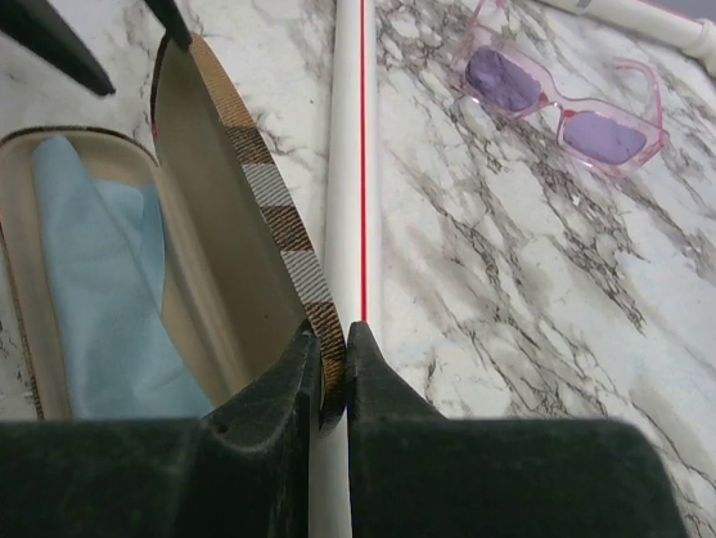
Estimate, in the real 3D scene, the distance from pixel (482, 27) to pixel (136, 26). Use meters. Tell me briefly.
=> Measured in 3D, the distance from pixel (482, 27) to pixel (136, 26) is 0.248 meters.
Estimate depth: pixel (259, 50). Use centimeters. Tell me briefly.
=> The distance from the camera to pixel (259, 50) is 29.7 centimeters.
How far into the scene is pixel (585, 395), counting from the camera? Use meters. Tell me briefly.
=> Seen from the camera, pixel (585, 395) lies at a depth of 0.241 meters.
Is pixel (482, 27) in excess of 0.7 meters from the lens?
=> no
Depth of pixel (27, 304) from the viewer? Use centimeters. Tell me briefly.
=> Pixel (27, 304) lies at roughly 18.1 centimeters from the camera.
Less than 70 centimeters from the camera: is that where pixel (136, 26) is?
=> yes
